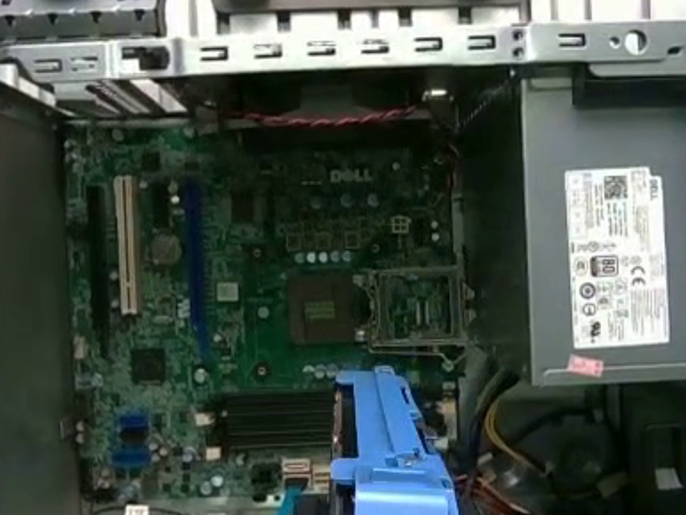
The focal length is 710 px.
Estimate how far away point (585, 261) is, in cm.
30.6
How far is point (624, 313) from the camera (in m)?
0.306
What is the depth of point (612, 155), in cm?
30.5
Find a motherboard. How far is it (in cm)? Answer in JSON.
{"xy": [251, 263], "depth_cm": 44.5}
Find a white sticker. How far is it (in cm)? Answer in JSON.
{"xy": [615, 206], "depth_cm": 30.5}
